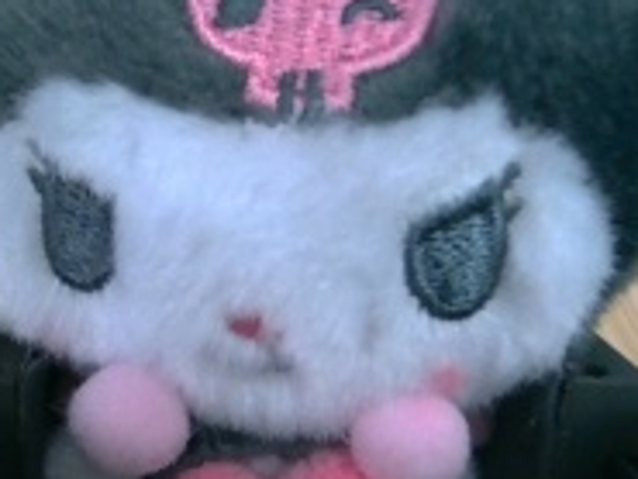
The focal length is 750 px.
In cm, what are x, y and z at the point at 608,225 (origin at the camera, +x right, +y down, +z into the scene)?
(2.6, -0.1, 7.4)

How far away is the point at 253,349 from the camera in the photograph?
71 millimetres

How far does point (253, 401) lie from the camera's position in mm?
73

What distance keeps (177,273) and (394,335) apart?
2.1 cm

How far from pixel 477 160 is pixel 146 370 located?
0.036m

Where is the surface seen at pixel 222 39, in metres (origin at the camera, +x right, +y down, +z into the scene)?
(-0.008, -0.017, 0.064)

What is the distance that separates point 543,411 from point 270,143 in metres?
0.039

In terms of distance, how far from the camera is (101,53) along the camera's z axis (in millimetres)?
64

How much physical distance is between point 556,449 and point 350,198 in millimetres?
34

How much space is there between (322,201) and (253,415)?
0.023m

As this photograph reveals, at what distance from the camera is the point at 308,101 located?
6.6cm

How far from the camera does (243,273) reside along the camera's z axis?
0.068 metres

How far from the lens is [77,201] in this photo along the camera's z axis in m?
0.067

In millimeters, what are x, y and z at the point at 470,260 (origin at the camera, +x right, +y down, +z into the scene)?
(13, 2, 71)

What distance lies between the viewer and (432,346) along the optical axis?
0.073 meters

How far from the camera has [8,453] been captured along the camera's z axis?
70 millimetres

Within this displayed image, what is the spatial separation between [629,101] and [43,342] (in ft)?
0.193

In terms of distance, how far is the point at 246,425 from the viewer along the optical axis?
2.92 inches
